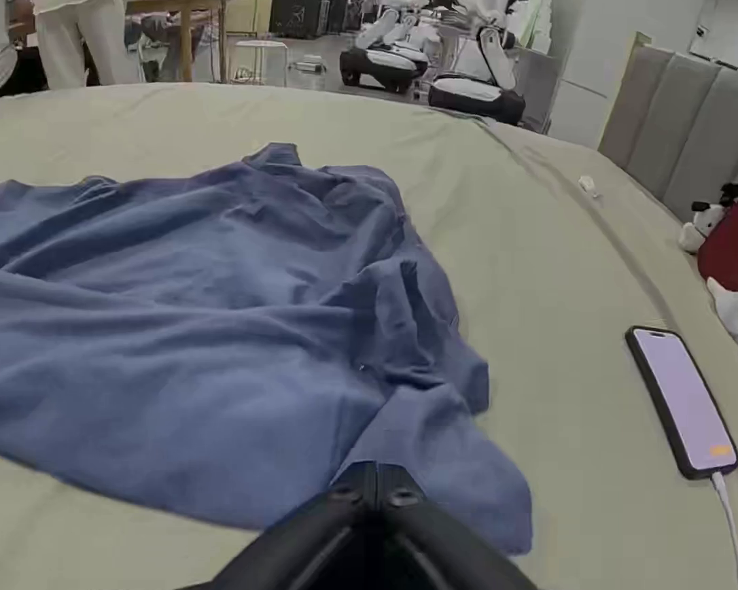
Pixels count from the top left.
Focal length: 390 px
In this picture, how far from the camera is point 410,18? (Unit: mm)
The depth is 2969 mm.
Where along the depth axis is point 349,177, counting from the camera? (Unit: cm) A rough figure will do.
37 cm or so.
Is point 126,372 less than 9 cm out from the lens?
No
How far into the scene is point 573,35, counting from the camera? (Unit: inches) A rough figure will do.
It's about 84 in away.
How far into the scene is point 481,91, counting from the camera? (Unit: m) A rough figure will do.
It's about 2.43 m away.
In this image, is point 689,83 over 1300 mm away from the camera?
No
